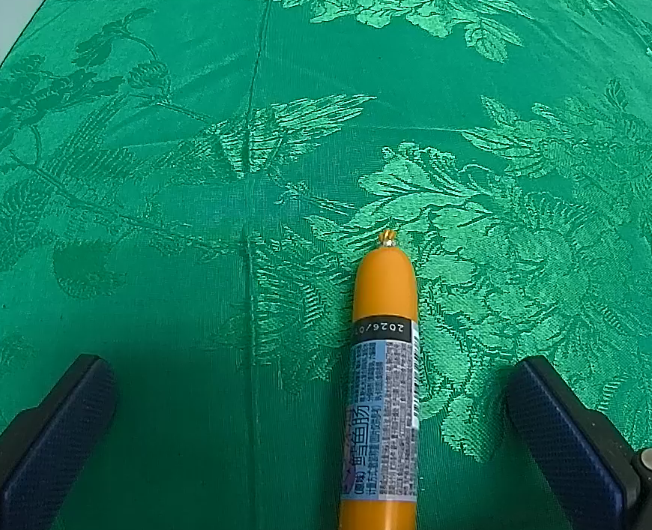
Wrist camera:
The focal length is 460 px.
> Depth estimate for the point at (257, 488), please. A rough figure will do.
Roughly 10 centimeters from the viewpoint.
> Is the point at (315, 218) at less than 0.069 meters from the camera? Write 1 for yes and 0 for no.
0
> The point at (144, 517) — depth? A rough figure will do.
Approximately 9 centimeters.
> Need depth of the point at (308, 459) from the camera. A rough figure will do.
Maybe 10 centimeters.
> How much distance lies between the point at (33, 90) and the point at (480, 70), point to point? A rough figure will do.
The distance is about 21 centimeters.
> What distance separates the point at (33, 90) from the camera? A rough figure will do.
I'd estimate 18 centimeters.
